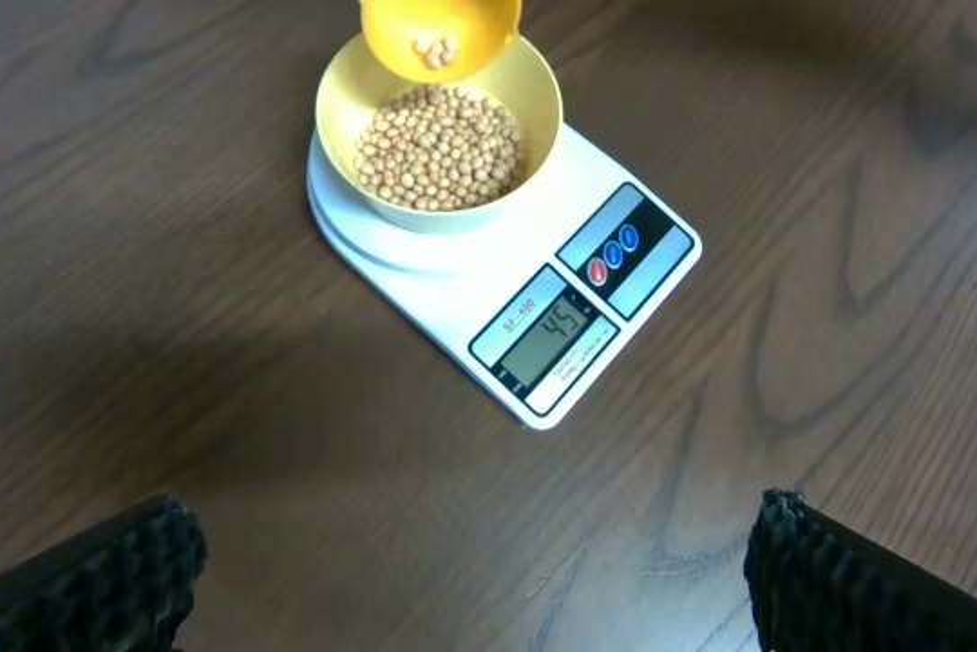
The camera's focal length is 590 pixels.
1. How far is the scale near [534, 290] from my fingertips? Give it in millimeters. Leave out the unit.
233
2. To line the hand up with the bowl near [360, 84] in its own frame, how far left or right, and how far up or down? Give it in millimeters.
62 left, 51 up
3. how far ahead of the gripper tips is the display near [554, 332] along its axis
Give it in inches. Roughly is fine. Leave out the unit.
8
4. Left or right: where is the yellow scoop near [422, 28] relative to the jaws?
left
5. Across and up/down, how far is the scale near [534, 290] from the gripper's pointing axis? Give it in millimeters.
30 right, 51 down
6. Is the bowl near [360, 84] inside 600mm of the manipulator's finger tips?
yes
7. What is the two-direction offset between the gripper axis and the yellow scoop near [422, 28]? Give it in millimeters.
25 left, 77 up
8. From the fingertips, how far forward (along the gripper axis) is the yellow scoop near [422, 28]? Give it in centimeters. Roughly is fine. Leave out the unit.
21
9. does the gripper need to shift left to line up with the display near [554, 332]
no
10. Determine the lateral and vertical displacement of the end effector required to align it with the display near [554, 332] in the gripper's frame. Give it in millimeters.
40 right, 70 down
